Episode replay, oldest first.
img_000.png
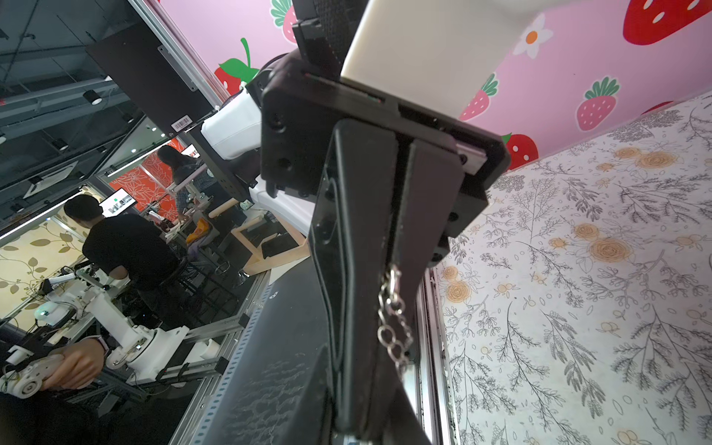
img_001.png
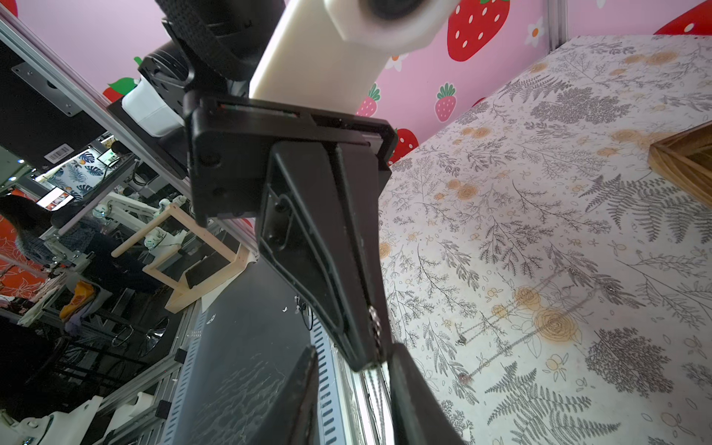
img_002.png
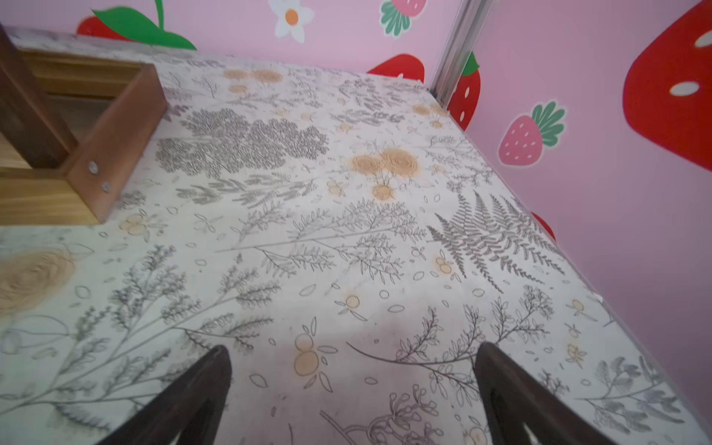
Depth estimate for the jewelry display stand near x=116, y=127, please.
Roughly 17.8 cm.
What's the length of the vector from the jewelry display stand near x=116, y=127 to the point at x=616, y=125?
Roughly 42.1 cm.
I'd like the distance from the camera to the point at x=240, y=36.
Roughly 37.1 cm.
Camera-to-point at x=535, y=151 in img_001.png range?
Roughly 47.2 cm.
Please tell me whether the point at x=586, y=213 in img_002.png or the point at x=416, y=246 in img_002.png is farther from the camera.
The point at x=586, y=213 in img_002.png.
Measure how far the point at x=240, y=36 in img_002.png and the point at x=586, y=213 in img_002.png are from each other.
Roughly 49.0 cm.
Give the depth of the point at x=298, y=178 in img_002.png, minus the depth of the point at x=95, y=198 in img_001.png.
-44.7 cm.
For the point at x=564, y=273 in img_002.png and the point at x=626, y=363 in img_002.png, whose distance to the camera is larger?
The point at x=564, y=273 in img_002.png.
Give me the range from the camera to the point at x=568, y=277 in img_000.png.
Roughly 33.8 cm.
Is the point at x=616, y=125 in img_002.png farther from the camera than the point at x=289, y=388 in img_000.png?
Nope.
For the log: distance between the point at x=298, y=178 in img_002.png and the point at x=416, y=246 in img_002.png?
Roughly 11.7 cm.
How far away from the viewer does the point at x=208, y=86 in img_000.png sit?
Roughly 58.4 cm.
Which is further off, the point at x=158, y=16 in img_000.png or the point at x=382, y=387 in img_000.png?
The point at x=158, y=16 in img_000.png.
